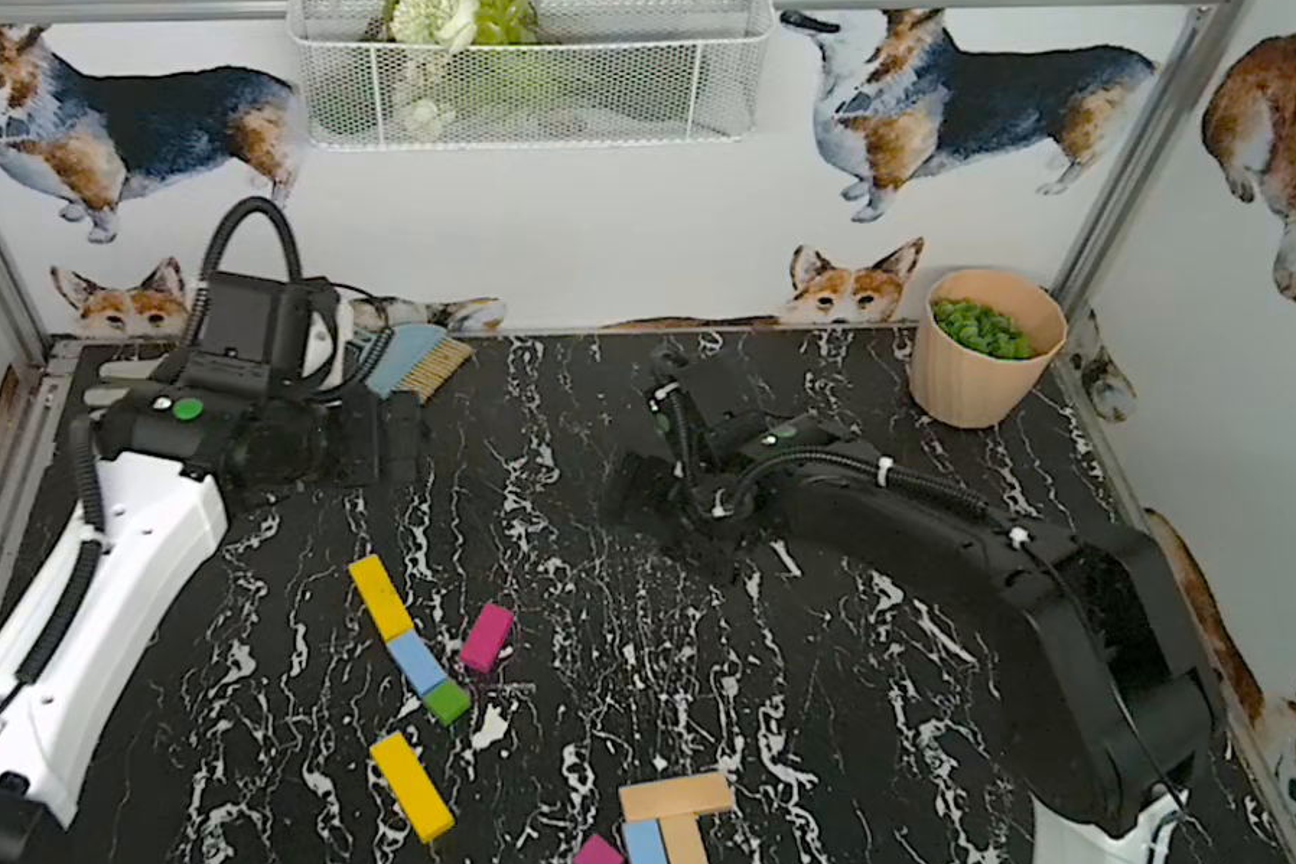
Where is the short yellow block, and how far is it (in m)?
(371, 583), 1.026 m
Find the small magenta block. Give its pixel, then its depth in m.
(599, 860), 0.861 m
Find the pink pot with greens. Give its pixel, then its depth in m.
(984, 339), 1.074 m
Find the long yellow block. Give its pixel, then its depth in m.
(420, 801), 0.892 m
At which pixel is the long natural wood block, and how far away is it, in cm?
(668, 798), 90.4 cm
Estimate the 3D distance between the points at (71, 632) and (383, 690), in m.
0.511
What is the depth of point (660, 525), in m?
0.866
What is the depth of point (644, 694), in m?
0.957
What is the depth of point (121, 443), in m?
0.556
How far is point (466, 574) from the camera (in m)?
1.042
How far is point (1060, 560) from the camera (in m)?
0.553
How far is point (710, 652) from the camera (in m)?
0.983
